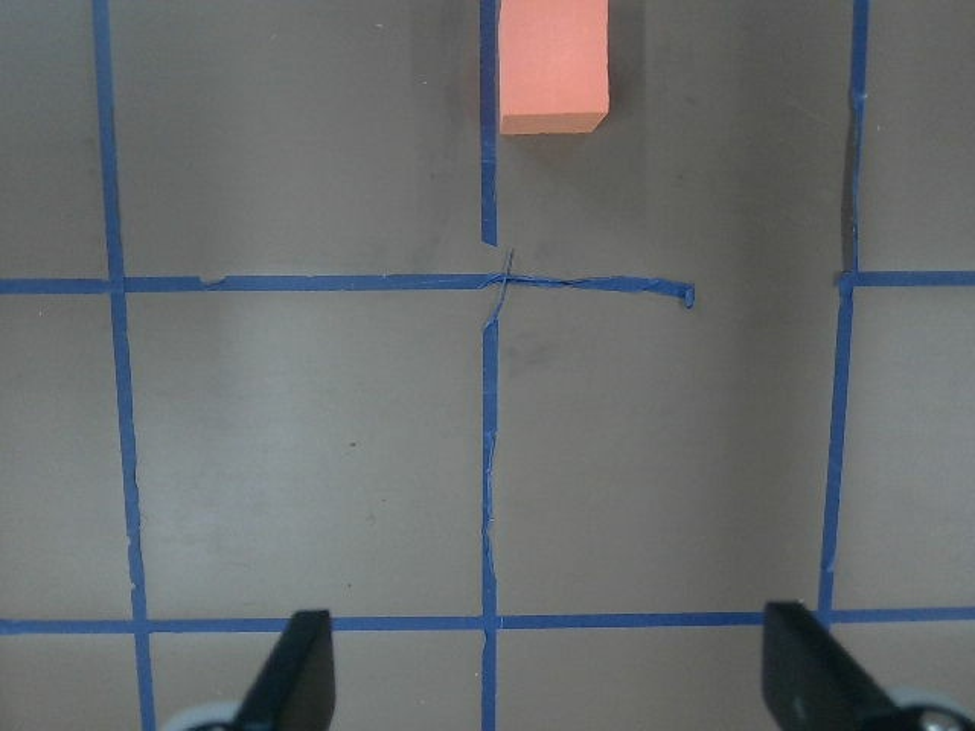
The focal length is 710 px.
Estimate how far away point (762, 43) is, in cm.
45.0
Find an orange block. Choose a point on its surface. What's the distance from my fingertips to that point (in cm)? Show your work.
Where the fingertips would meet: at (543, 622), depth ≈ 16.0 cm
Orange block: at (553, 41), depth ≈ 39.3 cm
Forward = object depth - fingertip depth = 39.3 - 16.0 = 23.3 cm
Right of the fingertips ≈ 2.4 cm
Down from the fingertips ≈ -23.9 cm
Total distance = √(forward² + right² + down²) = √(23.3² + 2.4² + (-23.9)²) = 33.5 cm
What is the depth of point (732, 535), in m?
0.50
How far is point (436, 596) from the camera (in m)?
0.50
